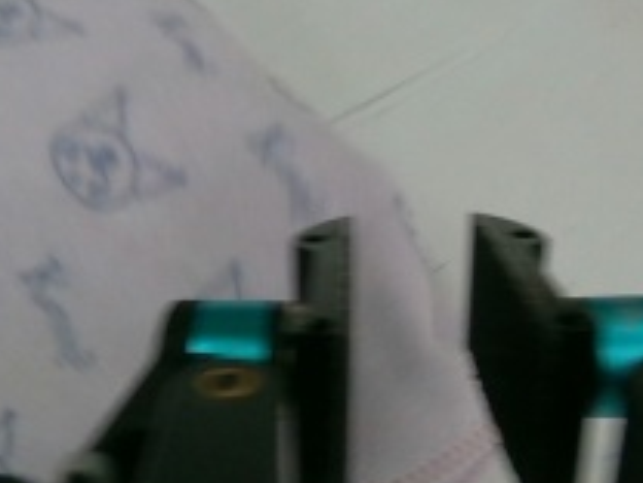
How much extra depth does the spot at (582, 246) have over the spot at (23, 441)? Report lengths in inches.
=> Around 1.7 in deeper.
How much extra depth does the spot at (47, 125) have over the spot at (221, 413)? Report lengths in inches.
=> Around 4.9 in deeper.
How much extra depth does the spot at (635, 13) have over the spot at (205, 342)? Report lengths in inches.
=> Around 6.3 in deeper.
